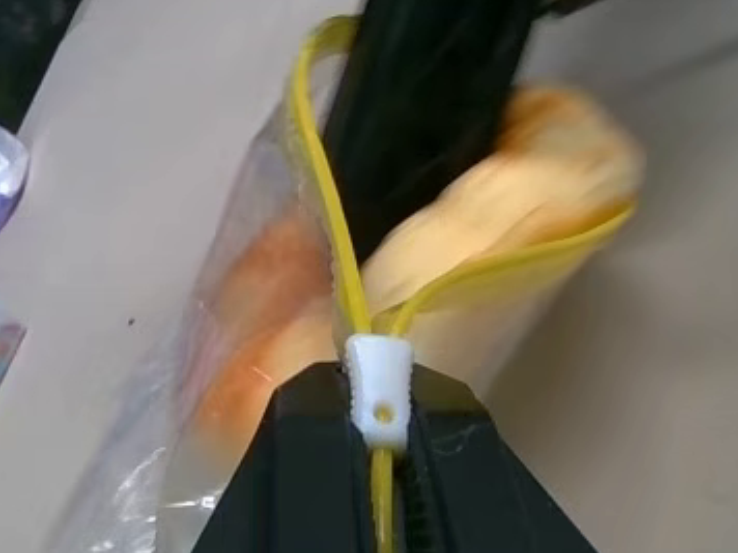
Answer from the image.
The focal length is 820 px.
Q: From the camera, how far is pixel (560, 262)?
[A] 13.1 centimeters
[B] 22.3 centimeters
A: [A] 13.1 centimeters
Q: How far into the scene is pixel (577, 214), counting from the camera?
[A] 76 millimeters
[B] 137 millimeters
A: [B] 137 millimeters
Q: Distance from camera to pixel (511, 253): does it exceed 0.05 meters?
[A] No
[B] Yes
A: [B] Yes
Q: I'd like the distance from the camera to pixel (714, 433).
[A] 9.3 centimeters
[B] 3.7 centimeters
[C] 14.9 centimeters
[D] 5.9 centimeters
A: [C] 14.9 centimeters
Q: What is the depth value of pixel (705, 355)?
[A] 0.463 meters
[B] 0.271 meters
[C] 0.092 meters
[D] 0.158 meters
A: [D] 0.158 meters
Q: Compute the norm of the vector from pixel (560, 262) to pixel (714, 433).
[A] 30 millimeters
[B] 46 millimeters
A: [B] 46 millimeters
